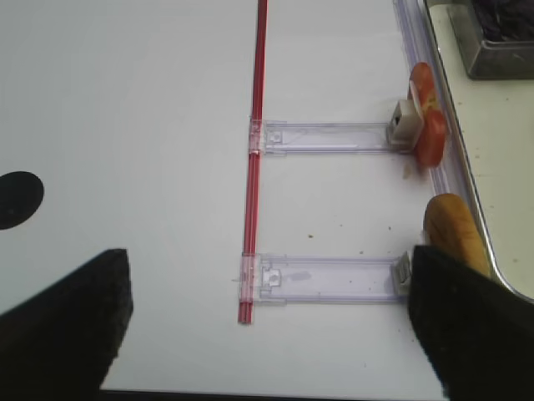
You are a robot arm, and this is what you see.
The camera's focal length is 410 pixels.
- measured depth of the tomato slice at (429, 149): 33 cm
